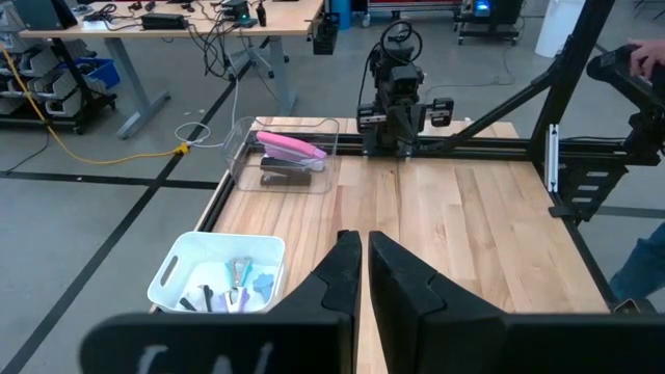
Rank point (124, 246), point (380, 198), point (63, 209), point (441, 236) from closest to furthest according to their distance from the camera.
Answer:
1. point (441, 236)
2. point (380, 198)
3. point (124, 246)
4. point (63, 209)

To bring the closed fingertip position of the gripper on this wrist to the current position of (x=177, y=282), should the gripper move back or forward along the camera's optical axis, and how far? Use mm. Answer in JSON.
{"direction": "forward", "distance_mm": 470}

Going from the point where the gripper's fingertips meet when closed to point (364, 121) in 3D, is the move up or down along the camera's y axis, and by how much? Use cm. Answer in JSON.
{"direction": "up", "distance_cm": 15.8}

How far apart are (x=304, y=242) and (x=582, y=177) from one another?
70.9cm

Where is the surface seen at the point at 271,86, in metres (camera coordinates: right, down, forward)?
(-0.600, -0.978, 3.176)

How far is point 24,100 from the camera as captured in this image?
2639 mm

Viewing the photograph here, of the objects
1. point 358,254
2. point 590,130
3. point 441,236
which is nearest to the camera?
point 358,254

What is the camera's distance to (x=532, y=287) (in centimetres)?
57.7

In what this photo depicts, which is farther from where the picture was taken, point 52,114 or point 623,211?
point 52,114

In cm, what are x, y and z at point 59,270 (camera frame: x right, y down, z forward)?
(-140.2, 40.9, 169.4)

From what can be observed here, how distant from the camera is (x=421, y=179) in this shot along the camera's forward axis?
803 millimetres

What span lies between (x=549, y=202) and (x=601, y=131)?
2.229 metres

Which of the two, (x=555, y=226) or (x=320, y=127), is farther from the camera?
(x=320, y=127)

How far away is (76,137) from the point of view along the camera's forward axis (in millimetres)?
2651

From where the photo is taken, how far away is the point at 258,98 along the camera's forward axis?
3017mm

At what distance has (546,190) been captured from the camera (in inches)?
29.67

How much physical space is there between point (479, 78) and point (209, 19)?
232.1cm

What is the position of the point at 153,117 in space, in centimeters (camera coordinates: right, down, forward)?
(-155.0, -61.6, 284.8)

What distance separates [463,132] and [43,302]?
195.6 cm

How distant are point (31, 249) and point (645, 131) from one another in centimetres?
262.2

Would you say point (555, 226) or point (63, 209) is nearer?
point (555, 226)

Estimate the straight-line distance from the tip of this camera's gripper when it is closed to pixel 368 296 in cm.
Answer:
49.8

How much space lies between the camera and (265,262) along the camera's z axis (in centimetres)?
61.1

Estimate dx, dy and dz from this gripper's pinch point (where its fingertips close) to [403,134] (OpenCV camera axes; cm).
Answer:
(11.9, -12.4, 52.3)

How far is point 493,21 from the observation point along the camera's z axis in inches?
149.24

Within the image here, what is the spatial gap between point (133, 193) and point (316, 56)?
2.427 meters

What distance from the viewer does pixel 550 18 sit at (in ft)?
10.465
